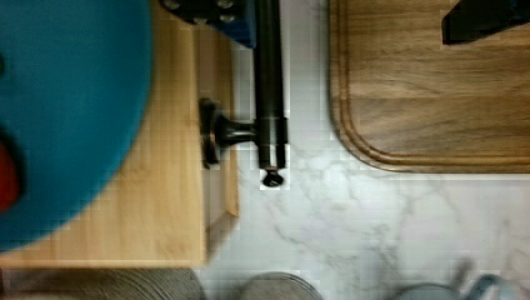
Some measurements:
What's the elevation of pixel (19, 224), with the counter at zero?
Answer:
15.0 cm
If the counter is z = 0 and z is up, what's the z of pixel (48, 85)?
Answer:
13.6 cm
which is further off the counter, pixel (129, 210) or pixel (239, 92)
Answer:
pixel (129, 210)
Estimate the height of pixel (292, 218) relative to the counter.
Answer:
0.0 cm
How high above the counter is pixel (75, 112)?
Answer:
13.6 cm
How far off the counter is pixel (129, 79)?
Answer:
14.6 cm
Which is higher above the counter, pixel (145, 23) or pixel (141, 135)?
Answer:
pixel (145, 23)
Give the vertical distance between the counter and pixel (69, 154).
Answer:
13.8 cm
